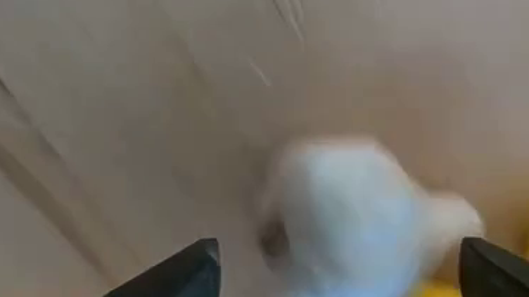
Input: In the wrist cam view, is the whitish garlic bulb seen at column 348, row 232 up or down from where the gripper points, and by how much in m? Roughly is fine. Number only. Positive means down.
Output: -0.01
